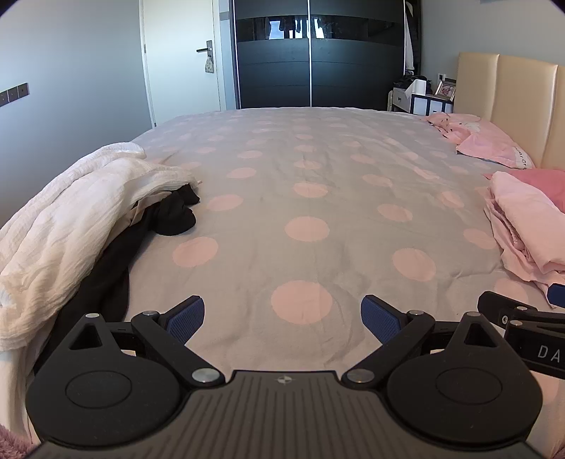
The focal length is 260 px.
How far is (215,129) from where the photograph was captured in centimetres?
108.4

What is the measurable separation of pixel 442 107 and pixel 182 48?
2.37m

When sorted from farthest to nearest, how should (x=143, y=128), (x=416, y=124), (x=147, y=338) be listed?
(x=143, y=128) → (x=416, y=124) → (x=147, y=338)

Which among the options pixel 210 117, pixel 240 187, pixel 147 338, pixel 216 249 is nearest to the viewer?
pixel 147 338

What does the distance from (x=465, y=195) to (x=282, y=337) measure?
0.57 meters

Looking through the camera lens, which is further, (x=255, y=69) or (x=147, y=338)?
(x=255, y=69)

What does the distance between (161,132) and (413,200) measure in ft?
3.90

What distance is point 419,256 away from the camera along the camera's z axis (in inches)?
14.56

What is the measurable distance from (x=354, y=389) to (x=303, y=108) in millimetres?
1608

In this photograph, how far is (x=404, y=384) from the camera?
53 mm

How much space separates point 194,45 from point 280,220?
2.51 meters

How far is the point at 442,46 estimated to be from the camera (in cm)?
147.5

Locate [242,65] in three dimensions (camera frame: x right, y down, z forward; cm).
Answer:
(-40.8, -161.1, 212.5)

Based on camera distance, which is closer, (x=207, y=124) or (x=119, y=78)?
(x=207, y=124)

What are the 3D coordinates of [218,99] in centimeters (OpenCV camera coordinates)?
(-64.7, -133.2, 229.2)

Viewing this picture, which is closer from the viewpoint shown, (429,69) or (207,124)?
(207,124)

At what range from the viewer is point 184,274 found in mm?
350

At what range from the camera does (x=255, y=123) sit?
111.2 cm

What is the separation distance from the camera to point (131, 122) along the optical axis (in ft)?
6.80

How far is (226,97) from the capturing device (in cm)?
227.9

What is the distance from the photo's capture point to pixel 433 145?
2.895 ft

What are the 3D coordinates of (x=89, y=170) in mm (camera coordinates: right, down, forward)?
(-366, -122, 386)

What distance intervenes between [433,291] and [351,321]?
0.422 ft
